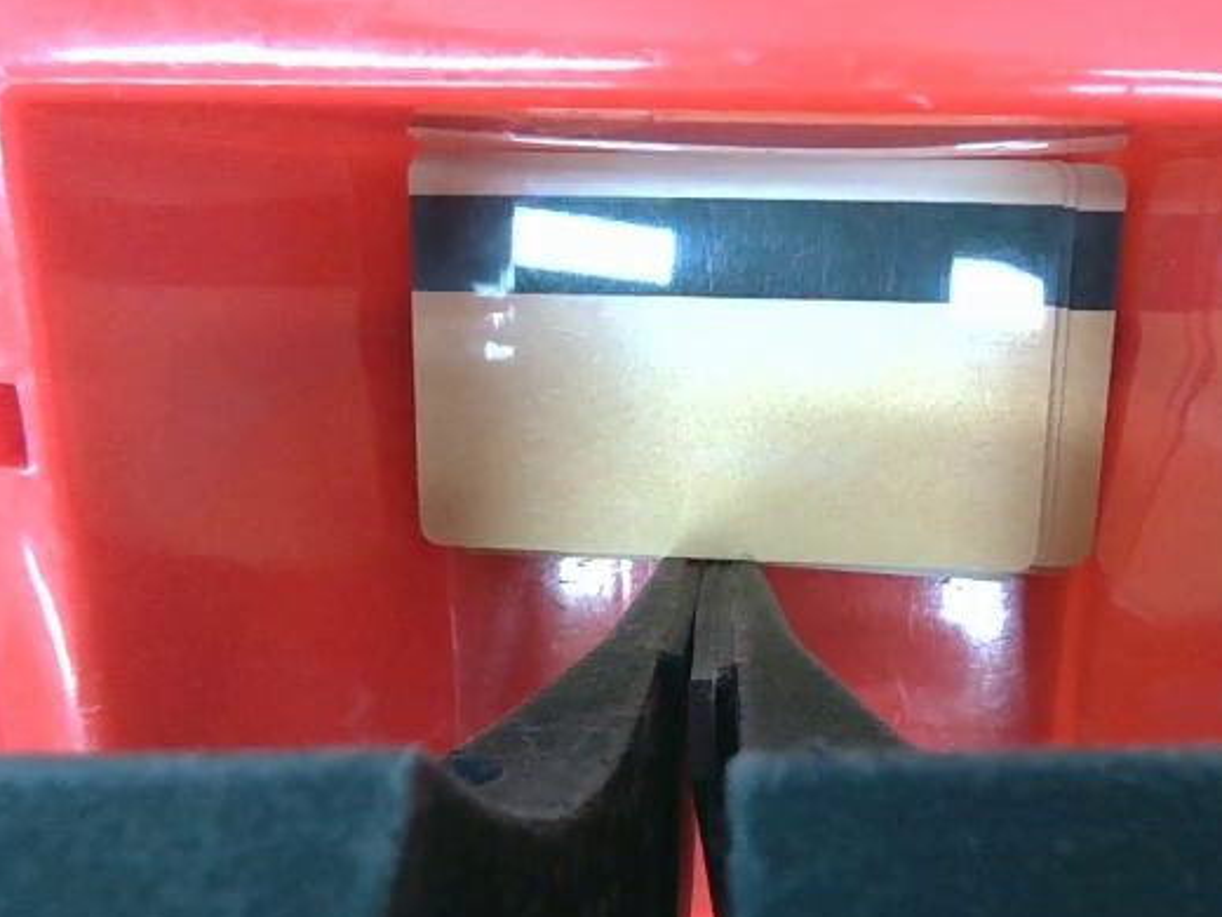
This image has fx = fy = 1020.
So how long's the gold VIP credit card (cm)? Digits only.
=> 8.8
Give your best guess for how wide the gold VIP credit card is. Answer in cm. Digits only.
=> 5.1
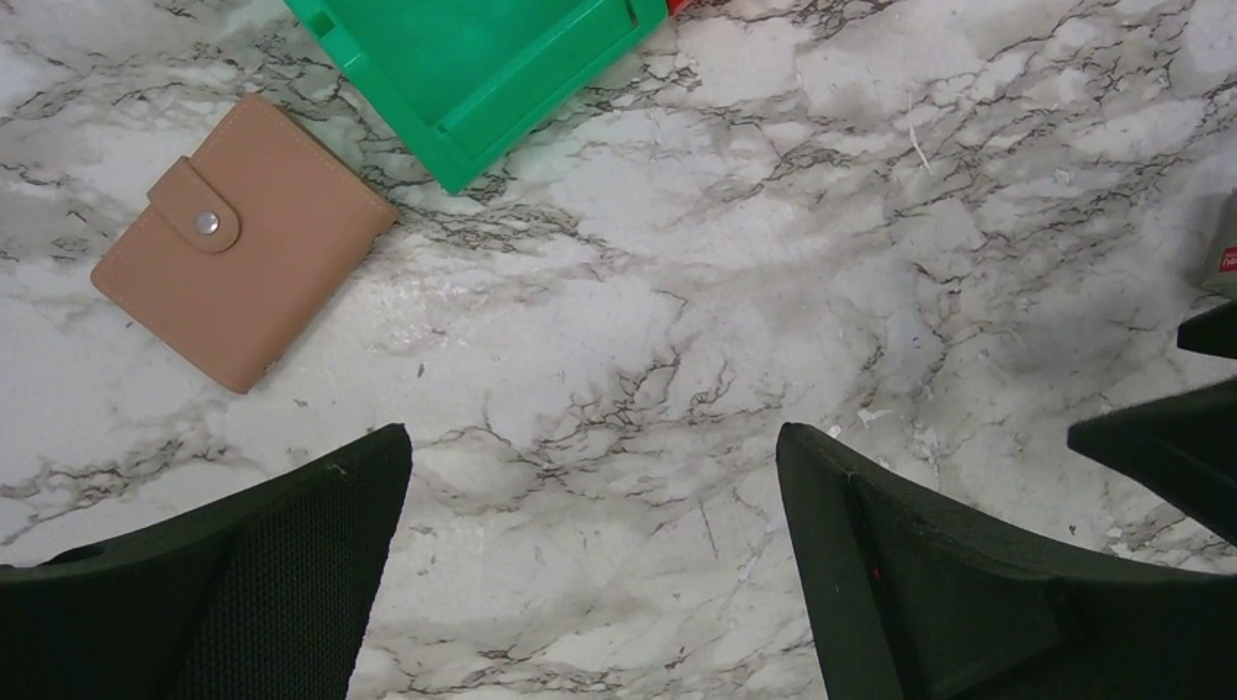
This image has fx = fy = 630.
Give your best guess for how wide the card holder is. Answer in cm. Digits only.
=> 10.3
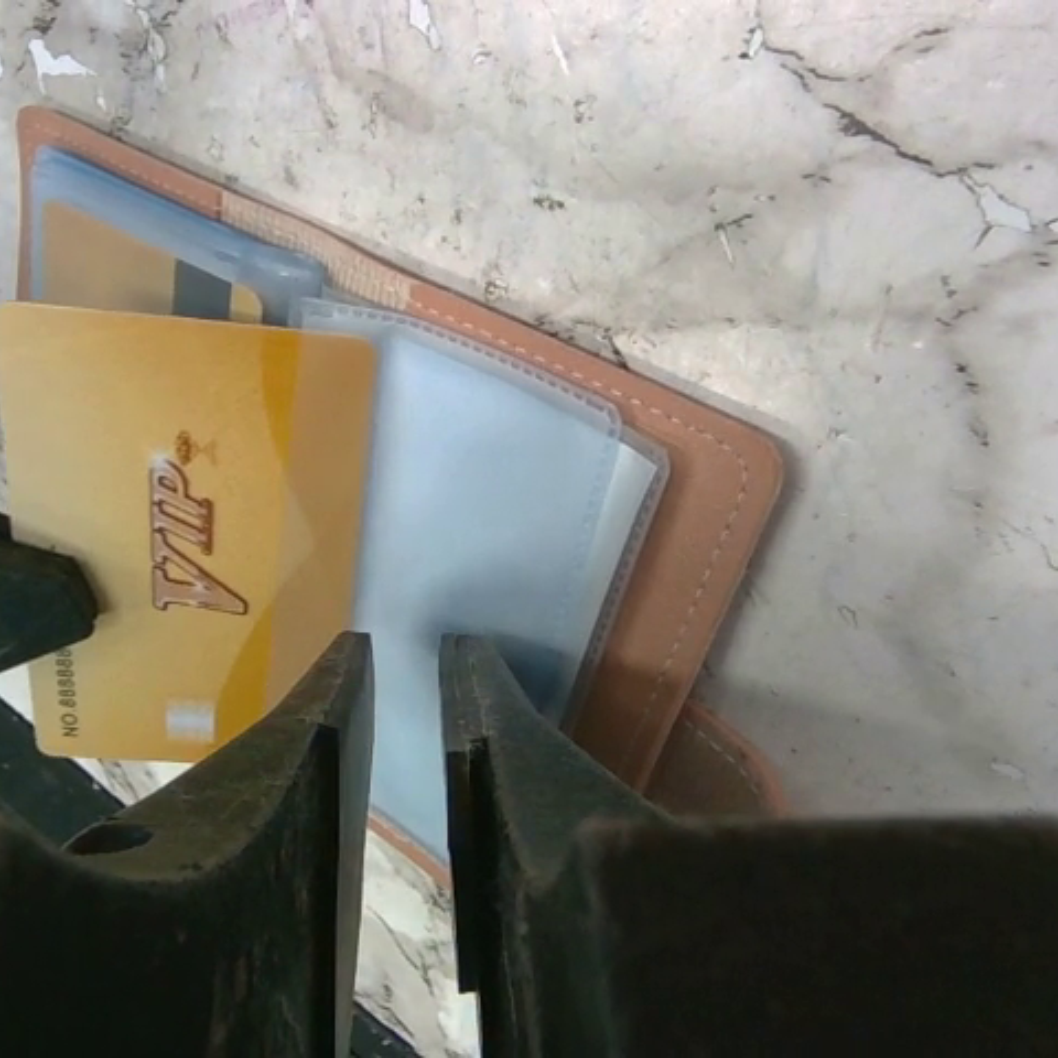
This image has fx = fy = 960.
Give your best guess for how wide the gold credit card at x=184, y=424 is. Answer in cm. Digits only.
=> 5.4
